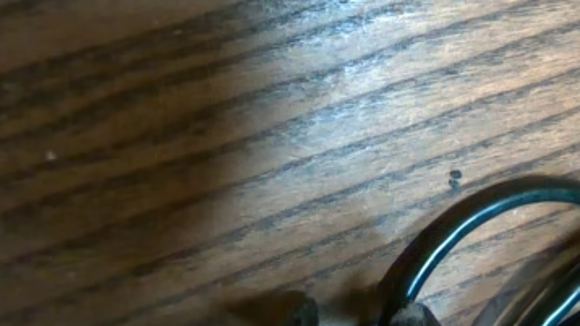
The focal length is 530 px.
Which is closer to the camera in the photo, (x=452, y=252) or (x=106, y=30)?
(x=106, y=30)

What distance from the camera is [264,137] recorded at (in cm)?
8.9

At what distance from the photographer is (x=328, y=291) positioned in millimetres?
98

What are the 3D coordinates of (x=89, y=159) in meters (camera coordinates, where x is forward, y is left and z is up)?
(0.085, 0.030, 0.001)

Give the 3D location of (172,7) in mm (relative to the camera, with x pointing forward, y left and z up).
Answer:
(81, 17, 23)

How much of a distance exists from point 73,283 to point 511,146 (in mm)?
80

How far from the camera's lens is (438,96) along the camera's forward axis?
0.092 m

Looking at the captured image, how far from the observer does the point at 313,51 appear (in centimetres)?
8.6

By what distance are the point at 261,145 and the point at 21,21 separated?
0.126 ft

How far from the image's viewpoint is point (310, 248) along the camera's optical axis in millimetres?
95

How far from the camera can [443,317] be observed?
4.09 inches

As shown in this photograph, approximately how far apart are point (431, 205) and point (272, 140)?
3.3cm

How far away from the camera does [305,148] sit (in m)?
0.090

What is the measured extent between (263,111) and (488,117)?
0.138ft

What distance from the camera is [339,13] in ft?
0.280

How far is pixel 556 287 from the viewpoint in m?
0.103

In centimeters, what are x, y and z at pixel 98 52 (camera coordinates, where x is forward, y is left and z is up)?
(8.1, 2.8, 1.6)

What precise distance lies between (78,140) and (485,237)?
2.93 inches
